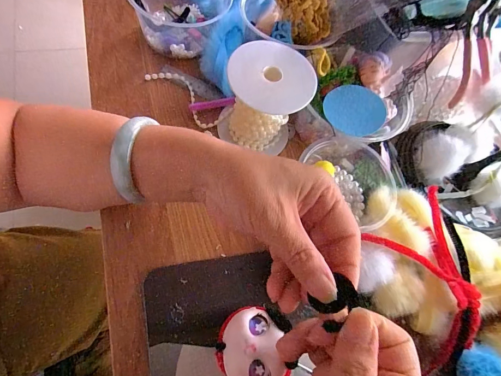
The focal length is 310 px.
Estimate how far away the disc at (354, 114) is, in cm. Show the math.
Opposite edges: (322, 110), (387, 110)
Actual size ≈ 6.2 cm
Size in pixels = 387 − 322 = 65 px
Depth = focal length × actual size ÷ size in pixels = 310 × 6.2 ÷ 65 = 29.6 cm
